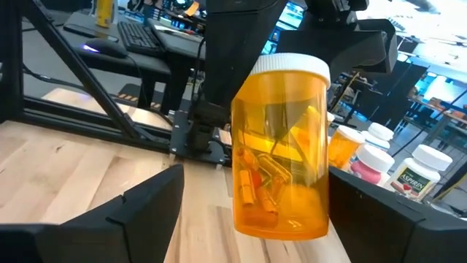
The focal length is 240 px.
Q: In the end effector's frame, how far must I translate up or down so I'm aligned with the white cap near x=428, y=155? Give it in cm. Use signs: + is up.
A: -10.3
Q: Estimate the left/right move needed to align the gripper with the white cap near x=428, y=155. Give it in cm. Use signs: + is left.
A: -28.8
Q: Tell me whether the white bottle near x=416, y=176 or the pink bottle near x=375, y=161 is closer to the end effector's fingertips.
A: pink bottle
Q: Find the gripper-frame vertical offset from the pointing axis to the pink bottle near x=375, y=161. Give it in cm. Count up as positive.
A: -8.7
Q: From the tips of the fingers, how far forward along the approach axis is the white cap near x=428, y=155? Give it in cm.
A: 22.6
